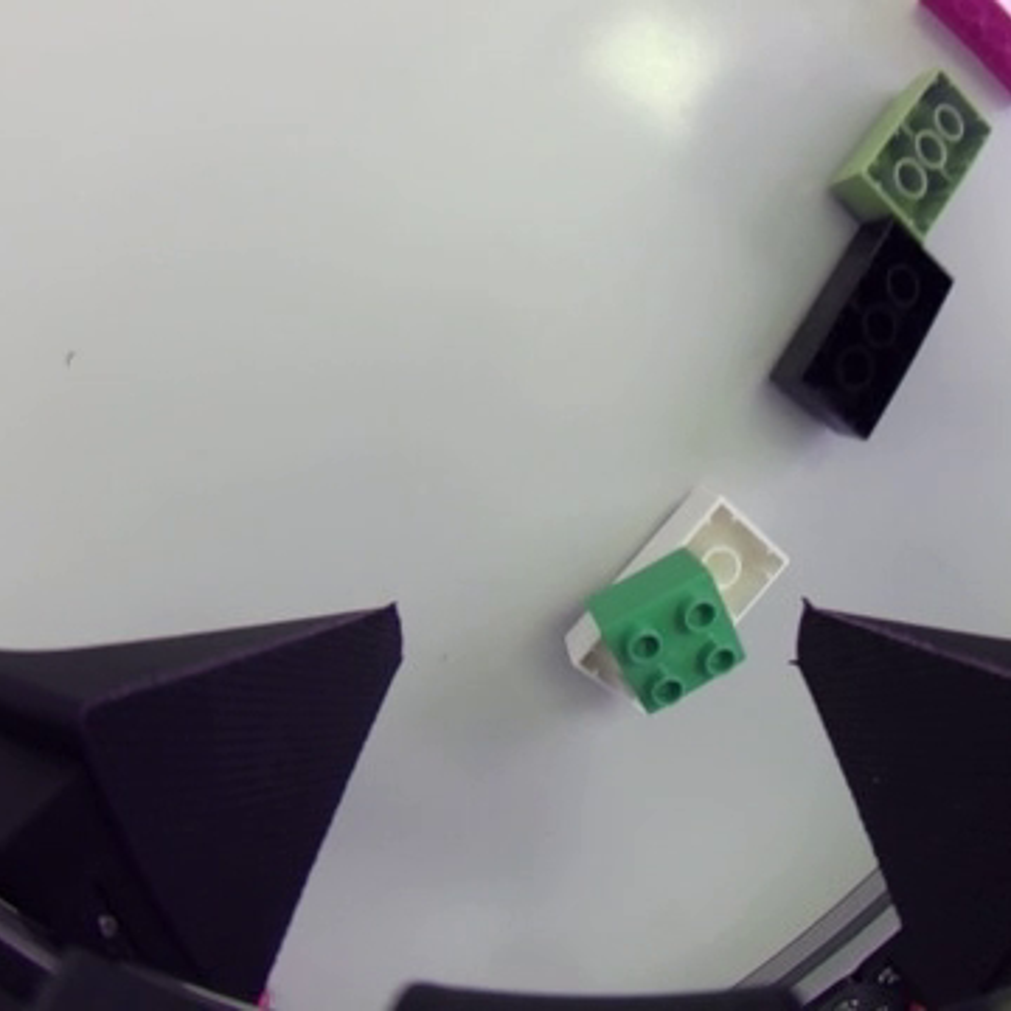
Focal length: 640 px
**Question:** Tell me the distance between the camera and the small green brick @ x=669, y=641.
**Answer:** Depth: 15.7 centimeters.

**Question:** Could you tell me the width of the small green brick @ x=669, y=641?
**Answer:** I'd estimate 3.0 centimeters.

